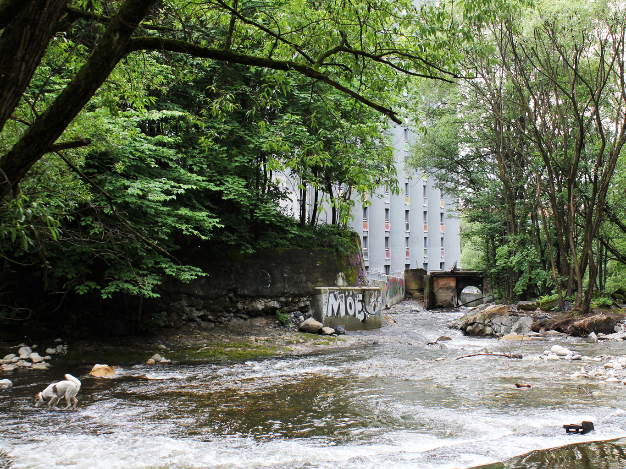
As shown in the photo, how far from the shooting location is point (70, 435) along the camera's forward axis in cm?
656

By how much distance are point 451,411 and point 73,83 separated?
652 centimetres

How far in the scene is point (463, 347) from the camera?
51.2 feet

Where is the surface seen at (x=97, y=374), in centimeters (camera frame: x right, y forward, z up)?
(-479, 1125, -313)

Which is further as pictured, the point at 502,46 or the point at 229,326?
the point at 502,46

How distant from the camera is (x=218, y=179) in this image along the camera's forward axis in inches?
659

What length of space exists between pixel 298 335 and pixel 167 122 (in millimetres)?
7920

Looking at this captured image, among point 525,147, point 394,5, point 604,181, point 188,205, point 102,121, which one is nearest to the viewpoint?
point 394,5

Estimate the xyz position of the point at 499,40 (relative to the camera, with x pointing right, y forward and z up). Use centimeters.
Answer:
(788, 2059, 819)

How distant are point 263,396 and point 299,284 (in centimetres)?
1036

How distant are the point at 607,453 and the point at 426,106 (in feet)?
102

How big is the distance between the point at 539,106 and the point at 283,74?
20.1 metres

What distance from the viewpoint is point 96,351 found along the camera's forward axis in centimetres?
1368

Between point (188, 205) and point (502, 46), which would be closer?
point (188, 205)

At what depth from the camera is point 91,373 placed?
11339 millimetres

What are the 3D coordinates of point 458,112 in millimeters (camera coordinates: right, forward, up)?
(9232, 31003, 7723)

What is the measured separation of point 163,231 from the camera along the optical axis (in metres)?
13.7

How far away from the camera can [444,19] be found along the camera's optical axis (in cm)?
498

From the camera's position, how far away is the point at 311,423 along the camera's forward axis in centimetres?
685

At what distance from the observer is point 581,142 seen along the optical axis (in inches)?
727

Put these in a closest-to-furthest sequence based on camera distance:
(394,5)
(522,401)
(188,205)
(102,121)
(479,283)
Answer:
(394,5) < (522,401) < (102,121) < (188,205) < (479,283)

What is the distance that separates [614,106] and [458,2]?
21.5 metres

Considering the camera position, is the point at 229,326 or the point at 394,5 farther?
the point at 229,326
